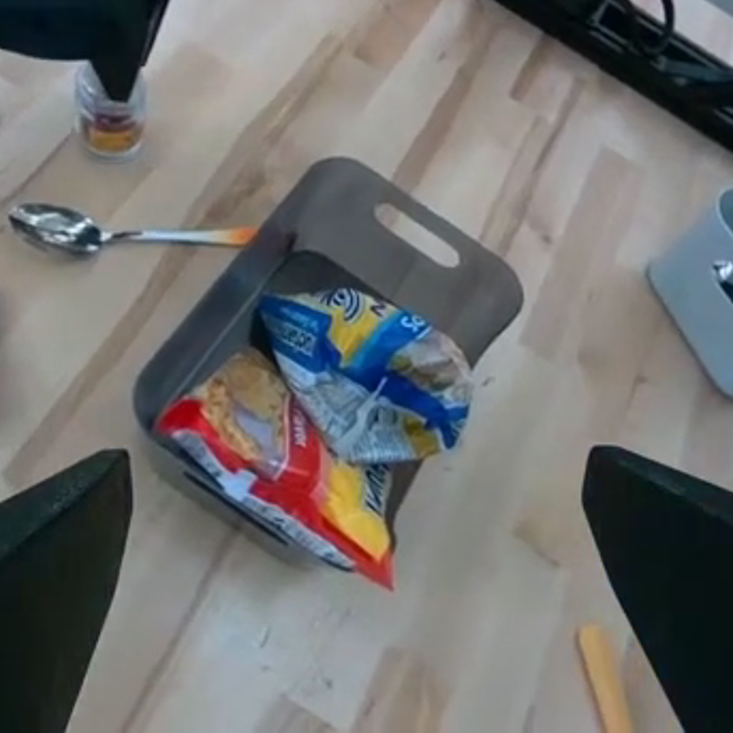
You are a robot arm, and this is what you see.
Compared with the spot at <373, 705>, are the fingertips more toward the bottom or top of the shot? top
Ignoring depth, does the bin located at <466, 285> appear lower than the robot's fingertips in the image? no
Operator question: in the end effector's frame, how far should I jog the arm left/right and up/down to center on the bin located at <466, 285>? 0.09 m right and 0.04 m down
